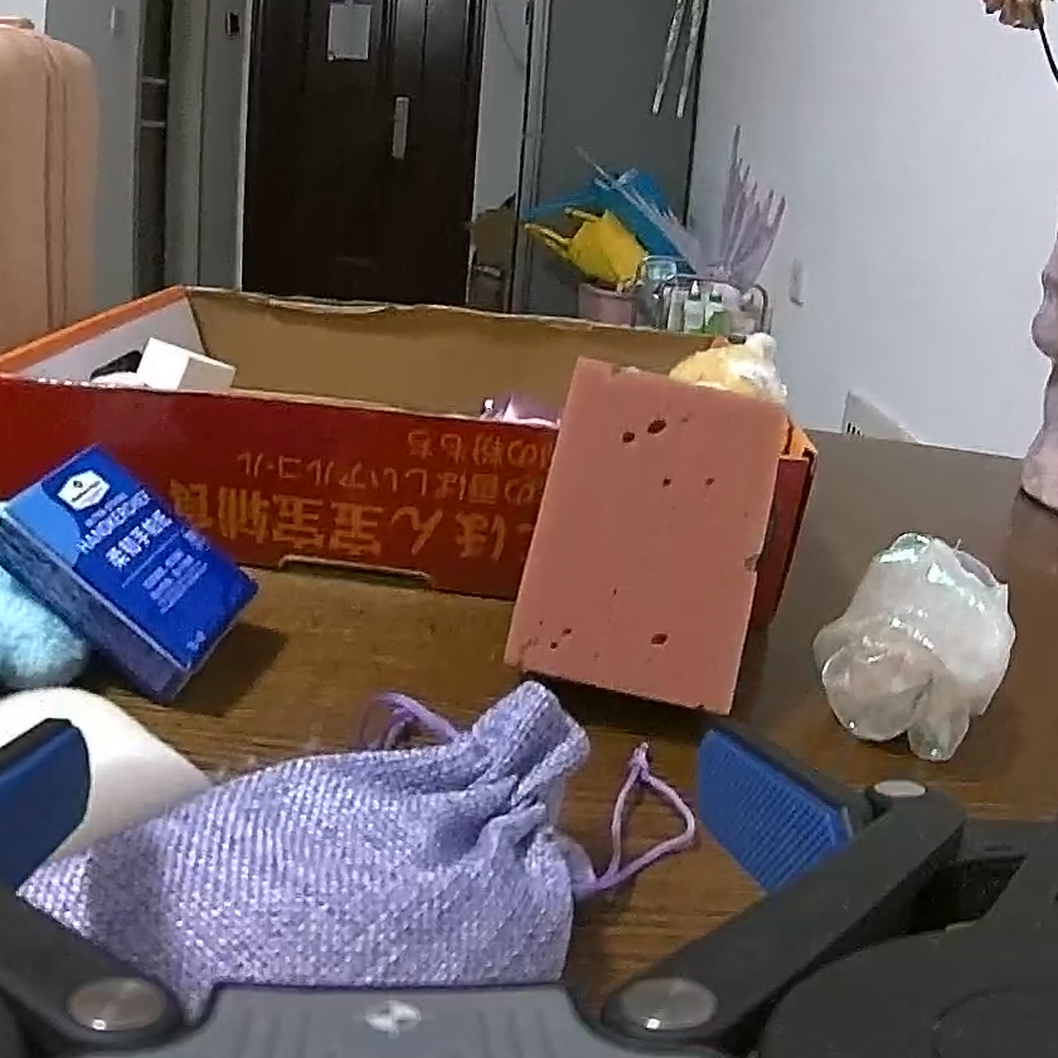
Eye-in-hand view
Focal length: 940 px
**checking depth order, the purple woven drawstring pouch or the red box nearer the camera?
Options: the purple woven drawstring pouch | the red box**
the purple woven drawstring pouch

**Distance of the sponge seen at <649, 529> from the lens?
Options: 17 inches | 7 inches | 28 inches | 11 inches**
11 inches

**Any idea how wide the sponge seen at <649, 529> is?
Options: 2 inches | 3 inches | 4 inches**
3 inches

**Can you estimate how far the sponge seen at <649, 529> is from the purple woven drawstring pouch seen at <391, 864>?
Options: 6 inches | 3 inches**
6 inches

